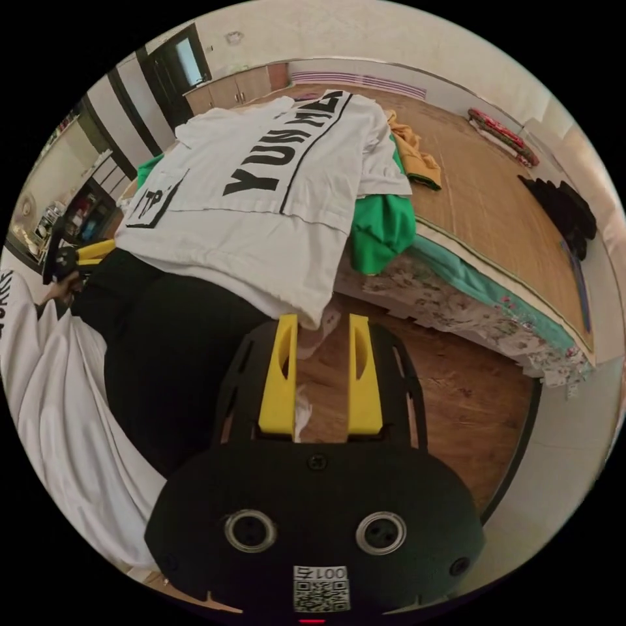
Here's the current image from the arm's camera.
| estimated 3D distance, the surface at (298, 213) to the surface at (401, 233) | 6.2 inches. |
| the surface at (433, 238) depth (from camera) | 9.7 inches. |
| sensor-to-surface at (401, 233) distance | 9.7 inches. |
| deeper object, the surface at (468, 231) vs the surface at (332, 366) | The surface at (332, 366). |
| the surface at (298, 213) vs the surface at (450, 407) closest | The surface at (298, 213). |
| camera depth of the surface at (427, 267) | 11.5 inches. |
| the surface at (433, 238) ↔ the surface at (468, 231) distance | 4.3 inches. |
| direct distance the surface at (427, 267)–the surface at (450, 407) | 28.4 inches. |
